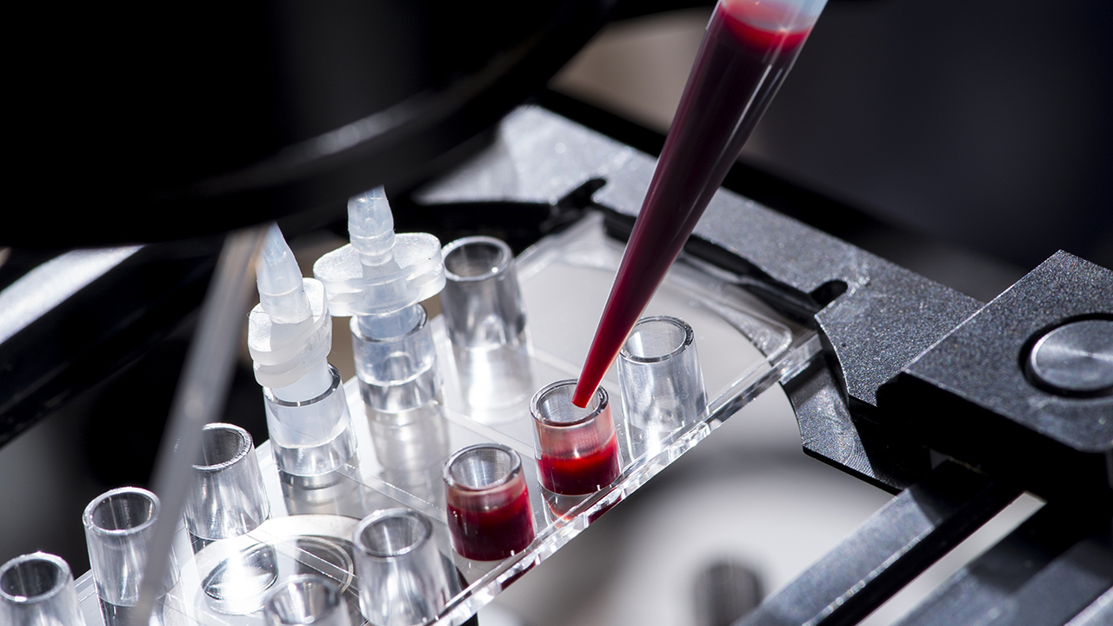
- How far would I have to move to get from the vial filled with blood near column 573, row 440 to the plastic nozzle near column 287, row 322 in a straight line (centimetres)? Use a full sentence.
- The estimated distance from the plastic nozzle near column 287, row 322 to the vial filled with blood near column 573, row 440 is 2.1 cm.
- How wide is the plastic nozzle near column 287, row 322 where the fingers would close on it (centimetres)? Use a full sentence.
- Edge to edge, the plastic nozzle near column 287, row 322 spans 0.5 cm.
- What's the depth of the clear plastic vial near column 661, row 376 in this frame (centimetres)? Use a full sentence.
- From the lens, the clear plastic vial near column 661, row 376 is about 13.0 cm away.
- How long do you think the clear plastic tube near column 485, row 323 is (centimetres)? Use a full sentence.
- The length of the clear plastic tube near column 485, row 323 is about 1.4 cm.
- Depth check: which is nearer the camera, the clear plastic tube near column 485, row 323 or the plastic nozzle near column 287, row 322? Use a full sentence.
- Of the clear plastic tube near column 485, row 323 and the plastic nozzle near column 287, row 322, nearest the camera position is the plastic nozzle.
